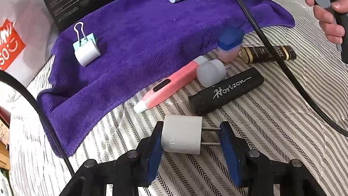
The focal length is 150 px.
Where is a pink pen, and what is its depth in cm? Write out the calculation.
Location: (168, 86)
Endpoints: (135, 111), (207, 58)
Size in pixels = √((207 − 135)² + (111 − 58)²) = 89 px
Physical size ≈ 8.7 cm
Depth = focal length × physical size ÷ size in pixels = 150 × 8.7 ÷ 89 = 14.7 cm
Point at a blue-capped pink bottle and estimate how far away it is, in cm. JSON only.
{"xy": [230, 46], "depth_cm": 14.4}
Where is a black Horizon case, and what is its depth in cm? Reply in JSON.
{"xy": [226, 90], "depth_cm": 13.5}
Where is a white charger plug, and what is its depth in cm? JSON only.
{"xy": [181, 134], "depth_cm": 9.9}
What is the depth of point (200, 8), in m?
0.24
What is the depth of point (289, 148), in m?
0.11
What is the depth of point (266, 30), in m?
0.20
